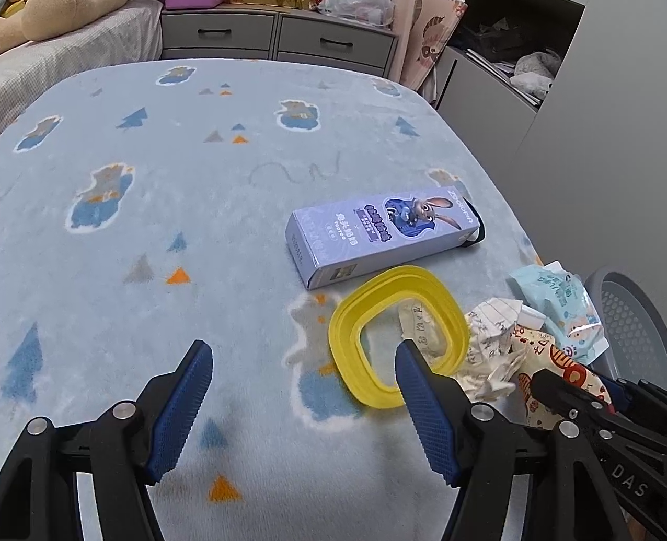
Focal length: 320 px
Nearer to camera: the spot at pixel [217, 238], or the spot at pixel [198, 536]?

The spot at pixel [198, 536]

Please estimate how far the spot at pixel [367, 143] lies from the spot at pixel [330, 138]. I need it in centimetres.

About 4.4 centimetres

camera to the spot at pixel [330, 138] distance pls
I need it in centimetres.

About 33.4 centimetres

